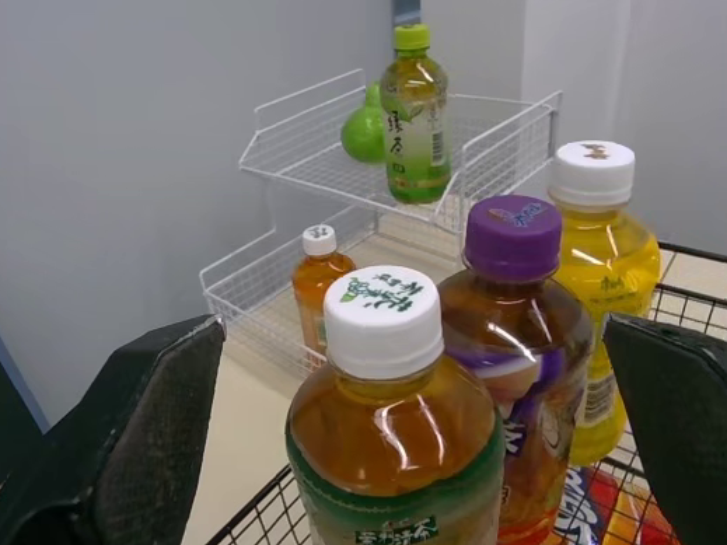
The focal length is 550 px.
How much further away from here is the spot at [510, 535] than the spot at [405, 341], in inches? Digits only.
3.2
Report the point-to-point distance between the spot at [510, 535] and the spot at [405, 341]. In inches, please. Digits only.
5.1
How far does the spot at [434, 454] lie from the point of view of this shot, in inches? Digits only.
5.7
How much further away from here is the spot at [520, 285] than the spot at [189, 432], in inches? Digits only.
3.9
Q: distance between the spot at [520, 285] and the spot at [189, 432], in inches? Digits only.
5.0
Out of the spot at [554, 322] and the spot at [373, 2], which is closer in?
spot at [554, 322]
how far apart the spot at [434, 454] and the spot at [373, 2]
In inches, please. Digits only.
36.3
